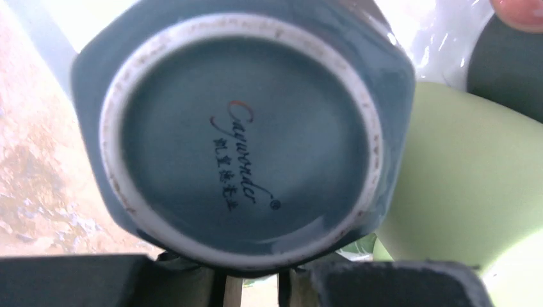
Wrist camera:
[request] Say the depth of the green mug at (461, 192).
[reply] 85 millimeters
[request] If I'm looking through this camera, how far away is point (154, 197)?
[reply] 67 millimeters
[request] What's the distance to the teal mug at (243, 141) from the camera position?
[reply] 67 millimeters
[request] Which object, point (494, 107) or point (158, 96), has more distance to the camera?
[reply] point (494, 107)
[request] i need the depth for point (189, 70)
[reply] 59 millimeters
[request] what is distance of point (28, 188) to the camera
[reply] 188 millimeters
